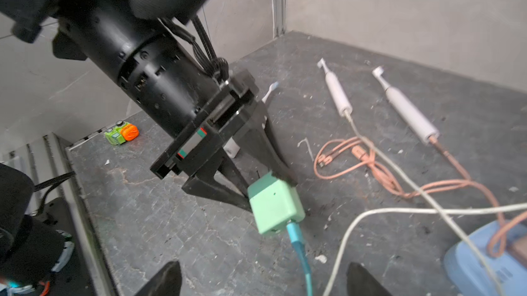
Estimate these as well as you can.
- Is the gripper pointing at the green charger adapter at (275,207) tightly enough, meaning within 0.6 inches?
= Nope.
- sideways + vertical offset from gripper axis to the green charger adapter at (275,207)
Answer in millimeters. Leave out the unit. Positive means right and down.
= [7, 34]
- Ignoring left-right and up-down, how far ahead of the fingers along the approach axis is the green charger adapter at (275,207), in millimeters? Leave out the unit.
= 81
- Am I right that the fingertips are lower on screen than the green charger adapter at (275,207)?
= Yep.
